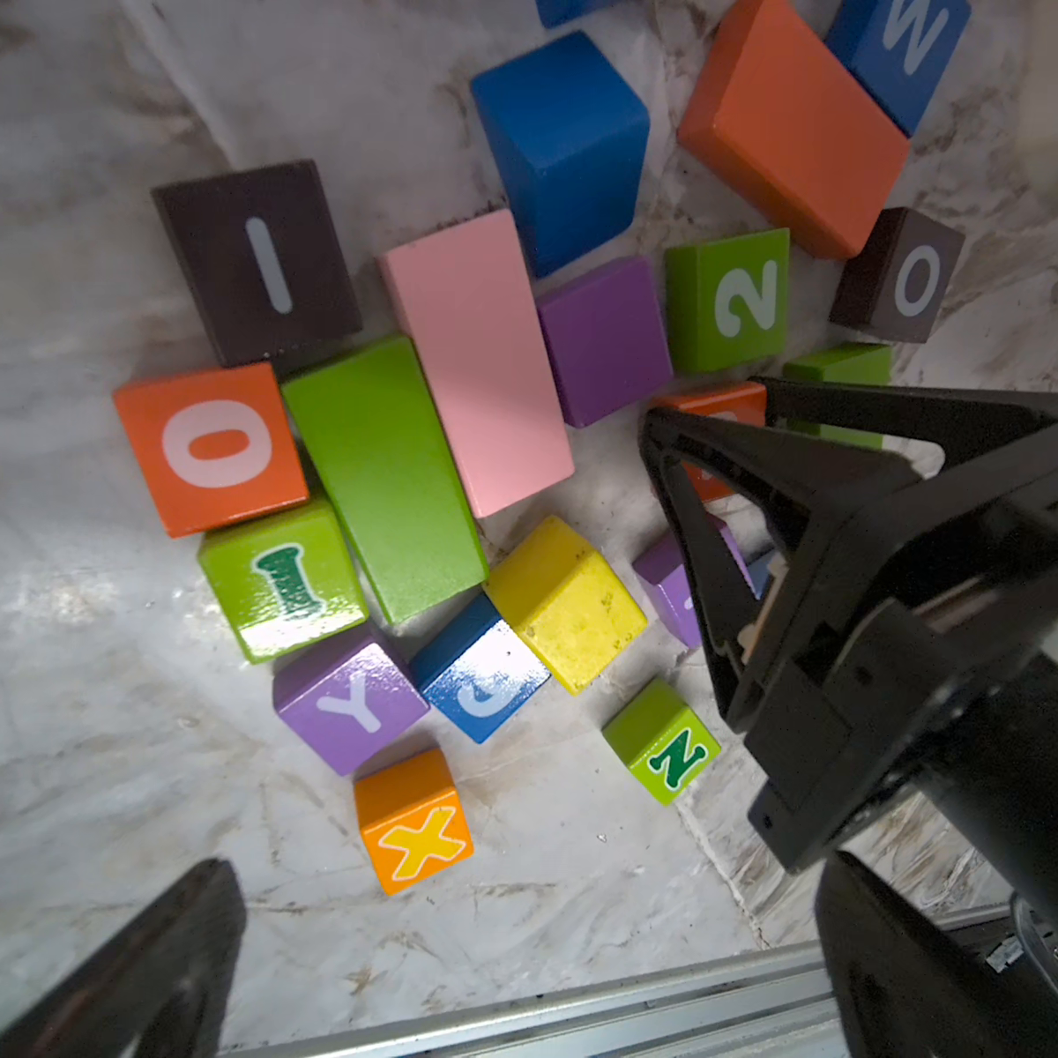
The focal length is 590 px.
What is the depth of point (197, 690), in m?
0.151
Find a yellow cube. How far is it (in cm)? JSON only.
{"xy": [560, 597], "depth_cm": 14.8}
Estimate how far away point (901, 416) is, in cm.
14.2
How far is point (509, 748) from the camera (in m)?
0.198
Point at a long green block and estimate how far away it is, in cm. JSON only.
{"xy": [860, 361], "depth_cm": 17.8}
